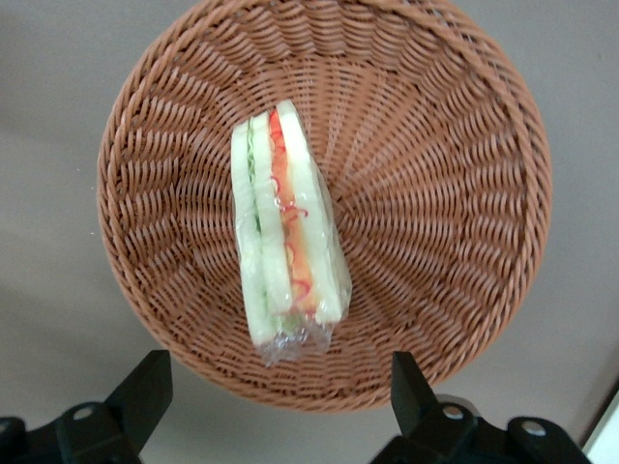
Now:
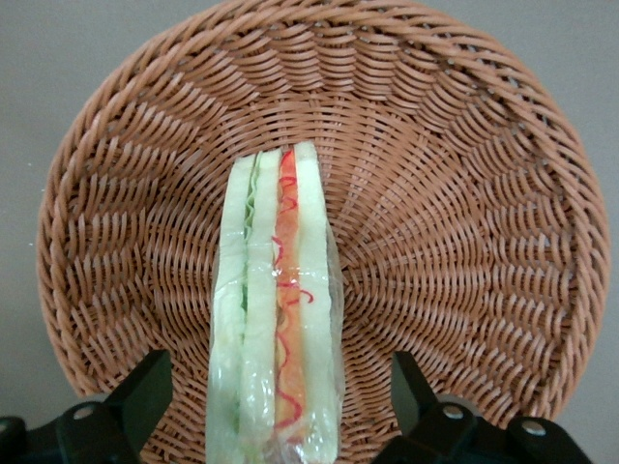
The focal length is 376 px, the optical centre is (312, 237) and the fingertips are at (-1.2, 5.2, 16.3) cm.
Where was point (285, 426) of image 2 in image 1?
[300, 299]
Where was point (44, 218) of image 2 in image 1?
[101, 202]
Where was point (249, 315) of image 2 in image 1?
[262, 232]
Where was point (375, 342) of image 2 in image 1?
[378, 256]
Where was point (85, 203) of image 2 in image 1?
[128, 185]
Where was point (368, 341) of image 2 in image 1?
[371, 257]
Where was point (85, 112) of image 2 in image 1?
[114, 113]
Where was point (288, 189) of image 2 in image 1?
[277, 140]
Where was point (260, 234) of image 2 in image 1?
[261, 176]
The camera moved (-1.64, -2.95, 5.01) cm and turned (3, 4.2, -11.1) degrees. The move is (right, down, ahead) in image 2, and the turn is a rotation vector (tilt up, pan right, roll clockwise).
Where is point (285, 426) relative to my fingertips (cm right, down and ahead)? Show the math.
Same point in image 1: (300, 299)
Lens distortion: small
With the camera's turn undone = (300, 299) rotated by (-3, -4.2, 11.1) degrees = (258, 314)
Shift in y = 314 − 426 = -112 px
Pixels from centre = 314 − 237 = 77 px
Depth = (focal length × move down − pixels from centre × move ahead) ÷ shift = (376 × (-2.95) − 77 × 5.01) ÷ (-112) = (-1109.2 − 385.77) ÷ (-112) = -1494.97 ÷ (-112) = 13.3 cm
Right of the camera = (x − centre x) × depth ÷ focal length = (285 − 312) × 13.3 ÷ 376 = -1.0 cm
Down from the camera = (y − centre y) × depth ÷ focal length = (426 − 237) × 13.3 ÷ 376 = 6.7 cm
From the fingertips = (right, down, depth) − fingertips = (-1.0, 6.7, 13.3) − (-1.2, 5.2, 16.3) = (0.2, 1.5, -3.0) cm
Would closing now pinch that exact spot? maybe
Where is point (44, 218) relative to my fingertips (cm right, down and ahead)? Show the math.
Same point in image 1: (101, 202)
Lens distortion: small
With the camera's turn undone = (101, 202) rotated by (-3, -4.2, 11.1) degrees = (74, 176)
Shift in y = 176 − 218 = -42 px
Pixels from centre = 176 − 237 = -61 px
Depth = (focal length × move down − pixels from centre × move ahead) ÷ shift = (376 × (-2.95) − (-61) × 5.01) ÷ (-42) = (-1109.2 − (-305.61)) ÷ (-42) = -803.59 ÷ (-42) = 19.1 cm
Right of the camera = (x − centre x) × depth ÷ focal length = (44 − 312) × 19.1 ÷ 376 = -13.6 cm
Down from the camera = (y − centre y) × depth ÷ focal length = (218 − 237) × 19.1 ÷ 376 = -1.0 cm
From the fingertips = (right, down, depth) − fingertips = (-13.6, -1.0, 19.1) − (-1.2, 5.2, 16.3) = (-12.4, -6.2, 2.8) cm
Would closing now pinch that exact spot? no
